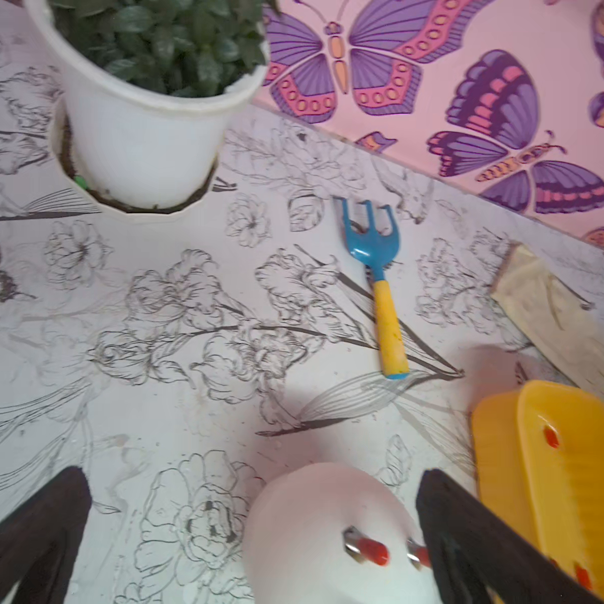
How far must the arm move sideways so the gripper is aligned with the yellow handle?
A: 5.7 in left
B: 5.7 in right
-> B
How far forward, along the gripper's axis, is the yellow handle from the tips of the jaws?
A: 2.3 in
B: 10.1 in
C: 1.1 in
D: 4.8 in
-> B
